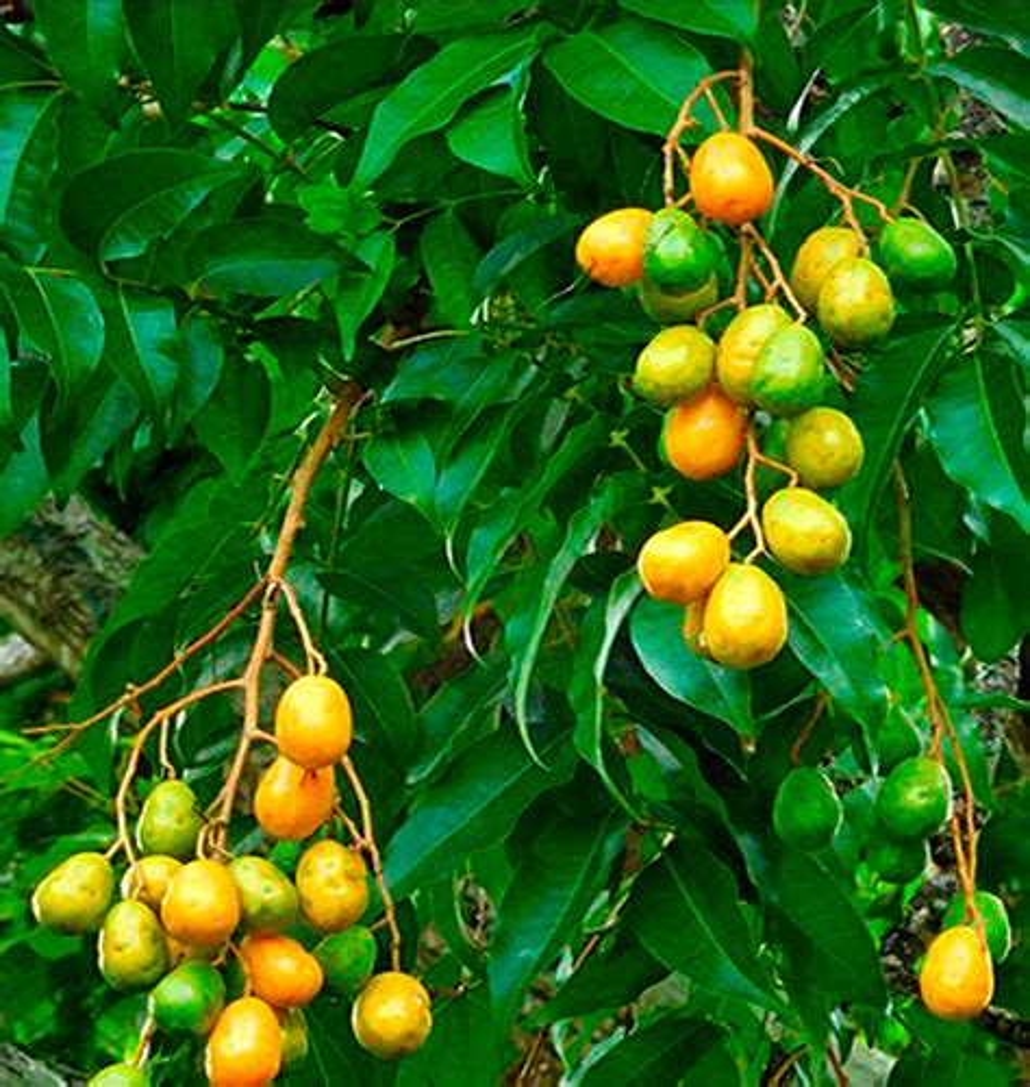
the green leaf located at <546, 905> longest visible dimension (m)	0.12
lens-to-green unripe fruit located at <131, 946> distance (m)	1.48
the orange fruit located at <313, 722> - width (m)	0.03
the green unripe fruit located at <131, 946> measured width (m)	0.03
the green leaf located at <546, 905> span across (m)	0.04
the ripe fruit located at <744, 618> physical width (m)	0.03
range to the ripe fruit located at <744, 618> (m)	1.41
